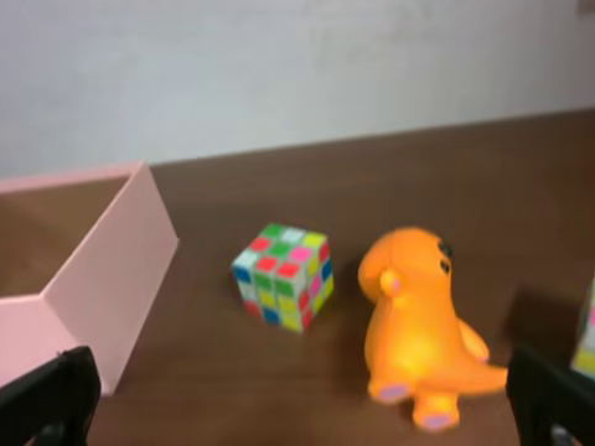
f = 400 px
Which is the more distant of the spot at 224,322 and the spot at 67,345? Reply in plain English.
The more distant is the spot at 224,322.

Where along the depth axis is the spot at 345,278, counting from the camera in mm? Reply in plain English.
Estimated at 362 mm.

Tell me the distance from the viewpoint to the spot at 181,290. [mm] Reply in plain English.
Looks like 382 mm.

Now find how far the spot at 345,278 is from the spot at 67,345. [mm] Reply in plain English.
I'd say 221 mm.

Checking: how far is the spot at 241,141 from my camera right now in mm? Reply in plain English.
The camera is 626 mm from the spot at 241,141.

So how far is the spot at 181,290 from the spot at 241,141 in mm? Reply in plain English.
My estimate is 311 mm.

